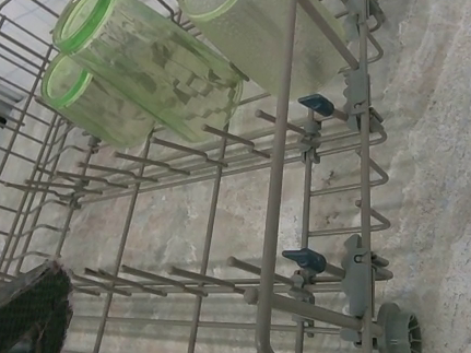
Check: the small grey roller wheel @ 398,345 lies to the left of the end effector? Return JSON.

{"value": false}

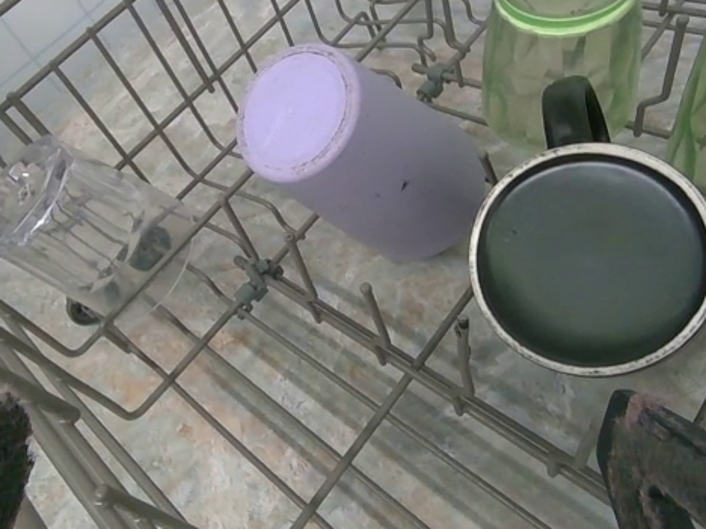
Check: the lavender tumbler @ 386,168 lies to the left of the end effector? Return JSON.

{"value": false}

